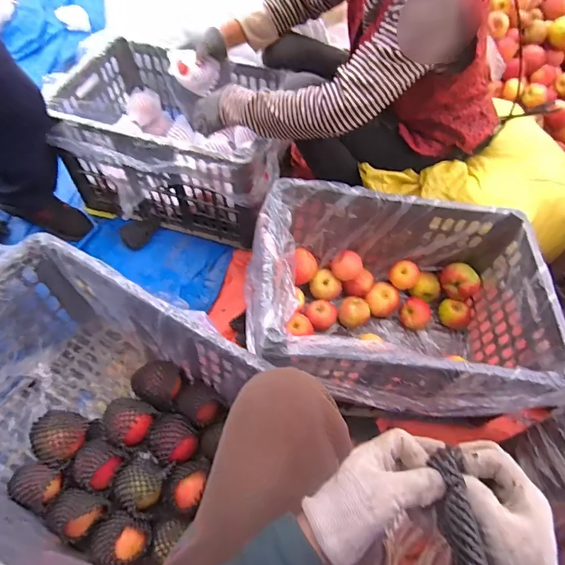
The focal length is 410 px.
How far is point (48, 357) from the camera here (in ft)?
2.70

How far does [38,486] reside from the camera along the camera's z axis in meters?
0.68

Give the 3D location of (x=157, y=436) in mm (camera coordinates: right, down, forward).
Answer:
(-218, 267, 745)

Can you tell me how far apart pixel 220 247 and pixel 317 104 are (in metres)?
0.48

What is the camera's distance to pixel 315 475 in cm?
43.1

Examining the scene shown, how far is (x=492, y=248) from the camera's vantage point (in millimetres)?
835

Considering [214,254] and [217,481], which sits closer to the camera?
[217,481]

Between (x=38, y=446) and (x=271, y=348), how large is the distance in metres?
0.44

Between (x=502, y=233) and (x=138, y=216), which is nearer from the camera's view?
(x=502, y=233)

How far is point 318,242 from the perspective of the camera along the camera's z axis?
886 millimetres

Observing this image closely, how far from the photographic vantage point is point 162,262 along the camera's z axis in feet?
3.37

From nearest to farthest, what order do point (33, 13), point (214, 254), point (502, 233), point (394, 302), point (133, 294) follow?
point (133, 294)
point (502, 233)
point (394, 302)
point (214, 254)
point (33, 13)

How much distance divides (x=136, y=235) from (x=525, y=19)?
1421 millimetres

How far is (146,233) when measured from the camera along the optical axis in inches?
42.41

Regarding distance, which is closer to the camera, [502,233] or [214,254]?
[502,233]

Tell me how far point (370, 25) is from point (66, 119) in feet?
2.14

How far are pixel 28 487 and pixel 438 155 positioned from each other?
967 mm

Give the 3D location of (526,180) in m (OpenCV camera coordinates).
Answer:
(0.573, -0.239, 0.926)

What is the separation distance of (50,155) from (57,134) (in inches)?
2.63

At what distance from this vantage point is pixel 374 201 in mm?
770

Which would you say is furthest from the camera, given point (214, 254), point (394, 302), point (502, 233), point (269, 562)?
point (214, 254)

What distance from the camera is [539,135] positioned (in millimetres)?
949

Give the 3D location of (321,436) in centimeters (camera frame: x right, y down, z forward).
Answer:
(4.3, 16.4, 44.7)
